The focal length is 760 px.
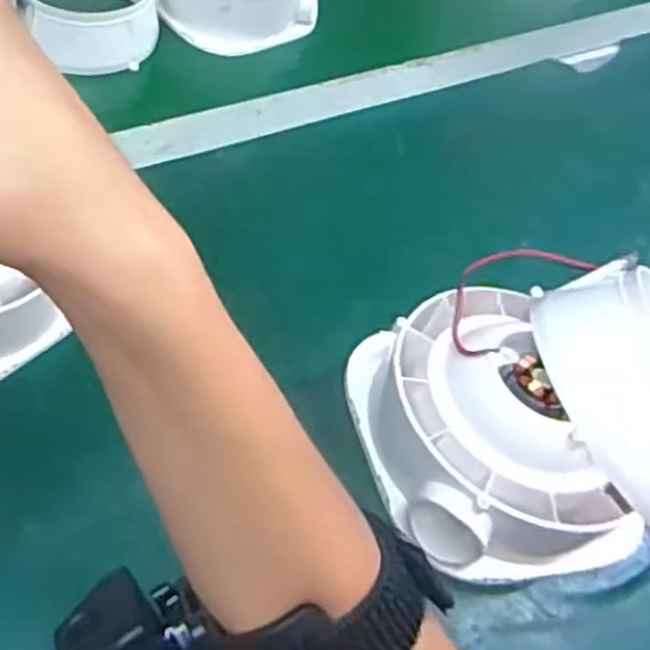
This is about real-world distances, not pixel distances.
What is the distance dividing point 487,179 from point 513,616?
0.288 meters

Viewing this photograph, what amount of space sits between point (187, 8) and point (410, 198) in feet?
0.815

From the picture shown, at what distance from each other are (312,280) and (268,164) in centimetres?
10.2

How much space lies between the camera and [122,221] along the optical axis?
0.168 metres

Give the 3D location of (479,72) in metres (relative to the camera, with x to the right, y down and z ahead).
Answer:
(0.123, -0.216, 0.651)

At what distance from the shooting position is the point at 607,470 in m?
0.383

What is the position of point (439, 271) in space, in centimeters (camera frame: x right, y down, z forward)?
(6.6, -3.8, 50.3)

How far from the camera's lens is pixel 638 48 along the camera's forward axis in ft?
2.468

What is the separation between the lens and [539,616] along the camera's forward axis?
0.403 metres

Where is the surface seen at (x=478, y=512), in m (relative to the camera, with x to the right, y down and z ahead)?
(0.060, 0.077, 0.372)

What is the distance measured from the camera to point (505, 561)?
0.401 metres

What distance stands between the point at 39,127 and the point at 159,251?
0.135ft

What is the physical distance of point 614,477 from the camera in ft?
1.256

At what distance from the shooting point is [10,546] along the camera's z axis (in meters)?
0.340

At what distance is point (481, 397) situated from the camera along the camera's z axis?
1.290 ft

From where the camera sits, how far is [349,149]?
1.835 feet

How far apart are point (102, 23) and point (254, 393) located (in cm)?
43.8
